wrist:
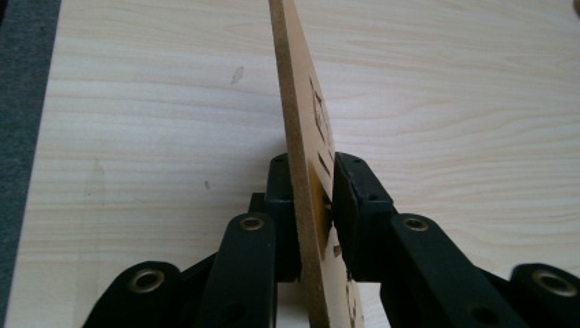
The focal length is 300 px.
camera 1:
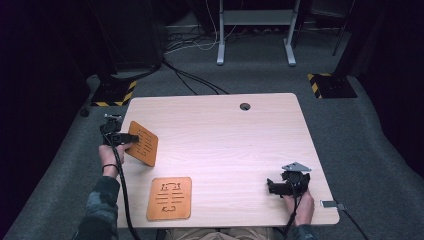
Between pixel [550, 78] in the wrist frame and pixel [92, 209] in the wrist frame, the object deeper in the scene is pixel [550, 78] in the wrist frame.
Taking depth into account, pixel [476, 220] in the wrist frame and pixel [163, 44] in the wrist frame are 26.5 cm apart.
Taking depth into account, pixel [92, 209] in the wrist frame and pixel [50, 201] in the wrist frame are 2.1 cm apart.
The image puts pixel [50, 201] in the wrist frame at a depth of 15.6 cm.
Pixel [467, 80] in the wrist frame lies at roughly 27.3 cm from the camera.
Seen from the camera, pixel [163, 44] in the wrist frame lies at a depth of 20.0 cm.
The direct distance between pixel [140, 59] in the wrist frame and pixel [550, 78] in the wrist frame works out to 39.1 cm.
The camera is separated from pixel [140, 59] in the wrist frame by 19.3 cm.
